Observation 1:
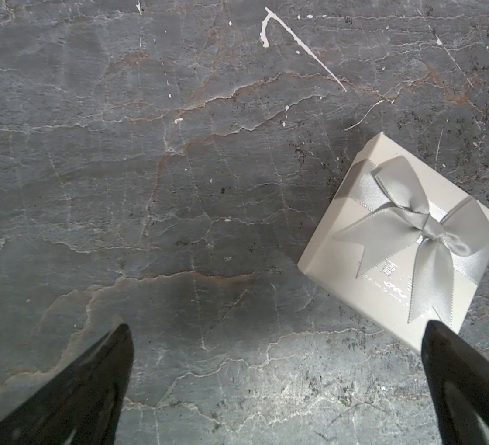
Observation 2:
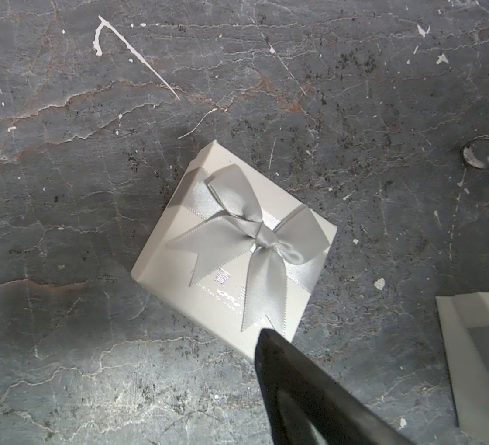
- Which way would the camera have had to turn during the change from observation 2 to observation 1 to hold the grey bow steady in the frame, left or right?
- right
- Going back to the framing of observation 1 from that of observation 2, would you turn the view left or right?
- left
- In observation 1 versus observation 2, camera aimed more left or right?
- left
